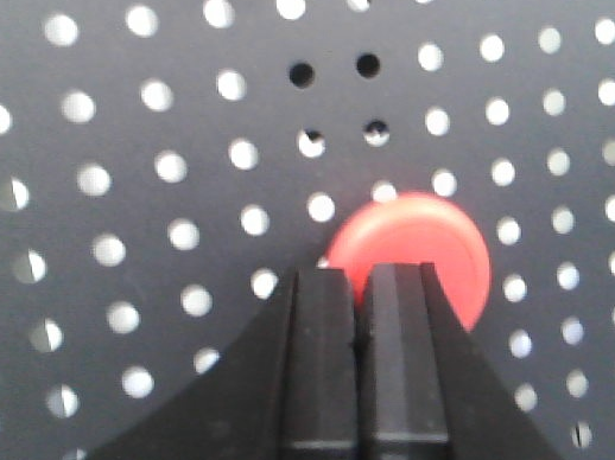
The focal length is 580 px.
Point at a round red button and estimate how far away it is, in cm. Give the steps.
Location: (424, 241)
Endpoints: (337, 232), (492, 274)
Span in pixels = √((492 − 337)² + (274 − 232)²) = 161 px
Actual span ≈ 3.9 cm
Distance from the camera = focal length × actual span ÷ span in pixels = 580 × 3.9 ÷ 161 = 14.0 cm
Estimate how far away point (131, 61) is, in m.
0.13
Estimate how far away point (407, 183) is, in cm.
14.7
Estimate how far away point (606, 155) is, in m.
0.16
